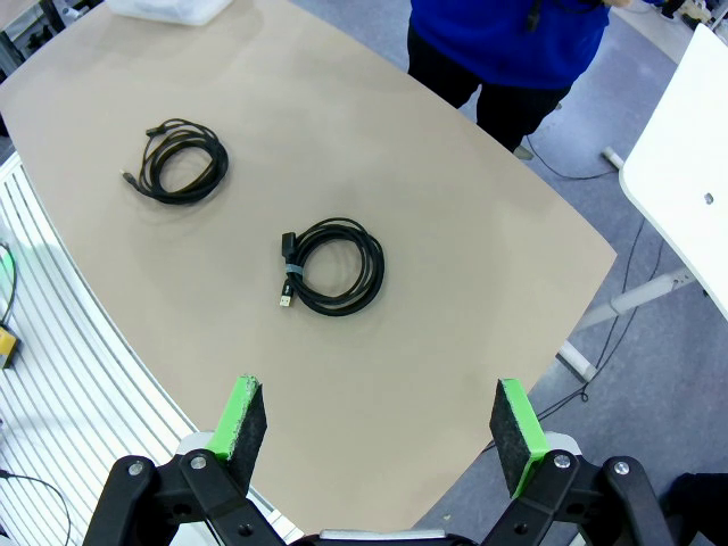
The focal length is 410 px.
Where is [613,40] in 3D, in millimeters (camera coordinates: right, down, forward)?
(1699, -1653, 2097)

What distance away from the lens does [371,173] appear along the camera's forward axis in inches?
22.75

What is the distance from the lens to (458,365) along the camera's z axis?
19.94 inches

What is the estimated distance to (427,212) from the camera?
56.6 cm

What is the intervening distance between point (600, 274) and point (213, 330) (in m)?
0.56

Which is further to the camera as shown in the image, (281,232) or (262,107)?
(262,107)

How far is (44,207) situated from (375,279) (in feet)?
1.82

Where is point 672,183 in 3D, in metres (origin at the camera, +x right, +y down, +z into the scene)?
(0.623, -0.199, 0.652)

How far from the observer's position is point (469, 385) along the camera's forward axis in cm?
50.0

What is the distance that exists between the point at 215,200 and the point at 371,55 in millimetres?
377

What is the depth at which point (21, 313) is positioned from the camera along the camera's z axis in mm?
612

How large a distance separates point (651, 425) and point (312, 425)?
162.7cm

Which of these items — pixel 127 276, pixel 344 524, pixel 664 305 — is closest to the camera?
pixel 344 524

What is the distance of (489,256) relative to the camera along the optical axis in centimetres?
55.5

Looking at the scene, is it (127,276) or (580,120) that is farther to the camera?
(580,120)

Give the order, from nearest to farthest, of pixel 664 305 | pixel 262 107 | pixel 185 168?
pixel 185 168 < pixel 262 107 < pixel 664 305

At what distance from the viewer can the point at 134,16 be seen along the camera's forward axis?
0.66m

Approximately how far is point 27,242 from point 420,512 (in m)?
0.88

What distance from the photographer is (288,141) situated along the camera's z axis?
0.58m

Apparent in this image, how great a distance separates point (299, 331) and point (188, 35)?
0.62 meters

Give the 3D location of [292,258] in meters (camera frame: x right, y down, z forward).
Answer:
(-0.091, -0.029, 0.513)

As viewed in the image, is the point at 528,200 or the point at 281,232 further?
the point at 528,200

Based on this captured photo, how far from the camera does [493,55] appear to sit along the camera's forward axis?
65.4cm
